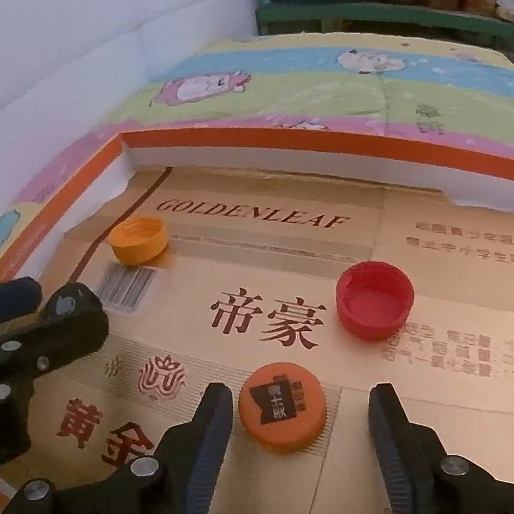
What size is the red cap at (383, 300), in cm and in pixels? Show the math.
True span: about 3.0 cm
Opposite edges: (336, 300), (413, 300)
Span in pixels = 413 - 336 = 77 px
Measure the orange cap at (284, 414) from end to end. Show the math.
True span: about 3.1 cm
Opposite edges: (268, 364), (296, 451)
Span in pixels = sqrt((296 - 268)^2 + (451 - 364)^2) = 91 px
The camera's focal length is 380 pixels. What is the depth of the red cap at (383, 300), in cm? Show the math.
Depth = focal length * true span / span in pixels = 380 * 3.0 / 77 = 14.8 cm
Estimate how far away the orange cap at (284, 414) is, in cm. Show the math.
Depth = focal length * true span / span in pixels = 380 * 3.1 / 91 = 12.9 cm
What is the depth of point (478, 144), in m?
0.26
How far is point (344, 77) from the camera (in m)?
0.35
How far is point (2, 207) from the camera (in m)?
0.26
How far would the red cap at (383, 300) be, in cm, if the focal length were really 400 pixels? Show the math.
Depth = focal length * true span / span in pixels = 400 * 3.0 / 77 = 15.6 cm
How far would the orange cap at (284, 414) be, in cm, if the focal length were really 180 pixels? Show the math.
Depth = focal length * true span / span in pixels = 180 * 3.1 / 91 = 6.1 cm
